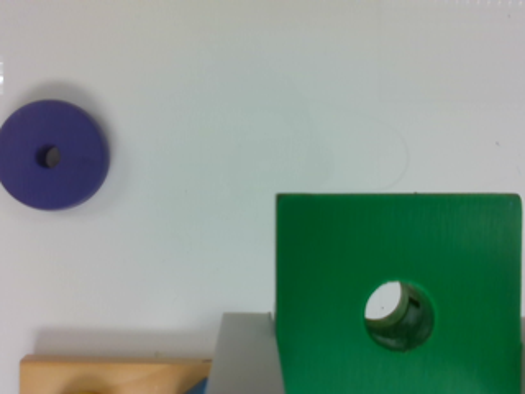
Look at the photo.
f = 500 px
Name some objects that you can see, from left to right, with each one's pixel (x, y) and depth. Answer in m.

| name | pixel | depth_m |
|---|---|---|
| wooden board | [38, 375] | 0.350 |
| purple round disc | [53, 156] | 0.369 |

